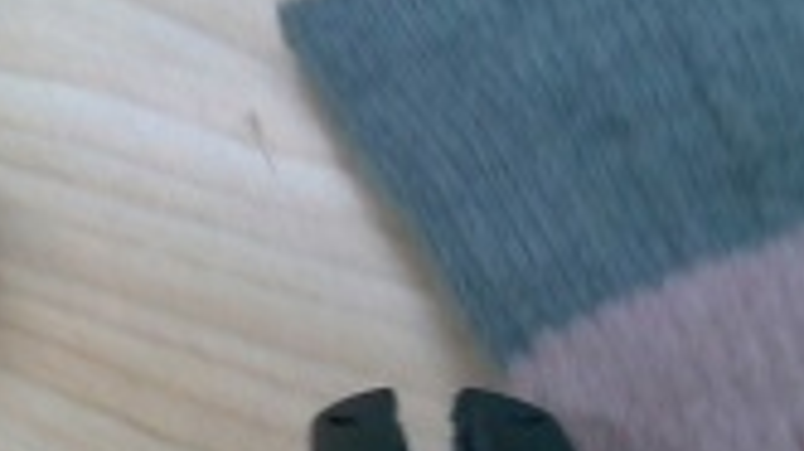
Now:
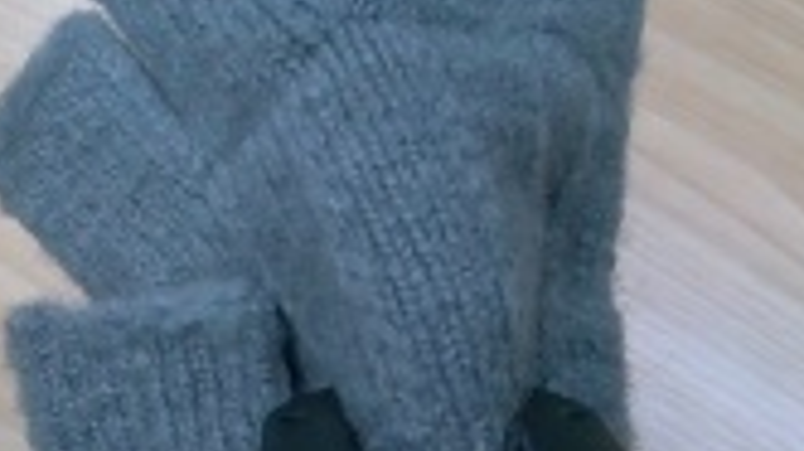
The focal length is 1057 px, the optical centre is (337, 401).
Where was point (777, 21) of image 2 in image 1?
out of view
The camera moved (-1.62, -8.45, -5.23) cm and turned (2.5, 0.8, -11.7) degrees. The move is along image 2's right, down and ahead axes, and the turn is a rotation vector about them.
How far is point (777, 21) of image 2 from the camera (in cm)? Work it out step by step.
In image 1: out of view, so can't triangulate
Estimated depth ≈ 25.0 cm
